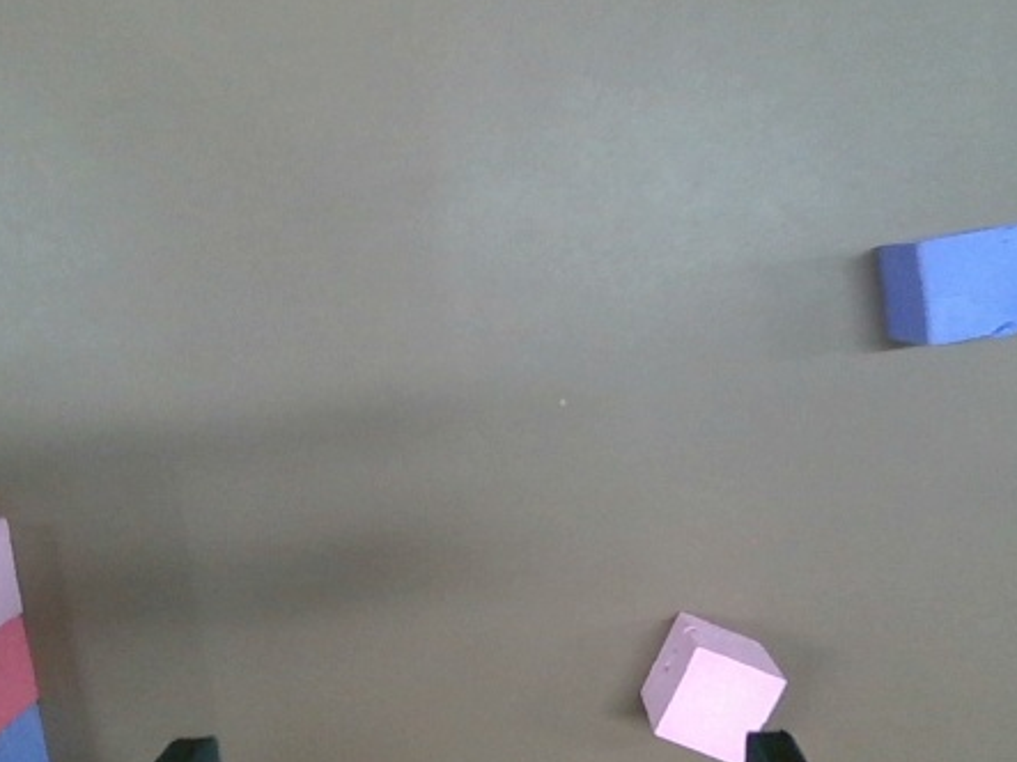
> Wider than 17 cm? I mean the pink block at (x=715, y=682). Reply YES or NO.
NO
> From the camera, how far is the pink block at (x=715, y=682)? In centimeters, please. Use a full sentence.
The z-distance from the camera to the pink block at (x=715, y=682) is 52.4 cm.
